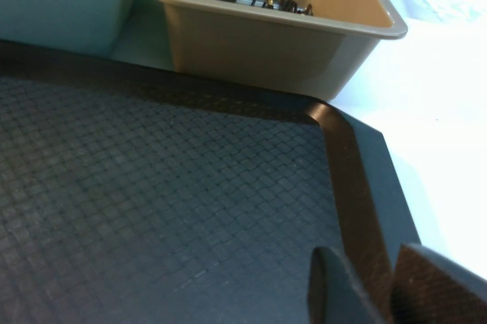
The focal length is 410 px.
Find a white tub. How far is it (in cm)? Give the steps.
Pixel: (273, 50)
Edge pixels: (171, 49), (372, 49)
Size in pixels = 372 - 171 = 201 px
Real size ~ 17.5 cm
Depth = focal length * real size / size in pixels = 410 * 17.5 / 201 = 35.7 cm
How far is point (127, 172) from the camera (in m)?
0.287
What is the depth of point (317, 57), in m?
0.358
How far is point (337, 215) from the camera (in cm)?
28.3
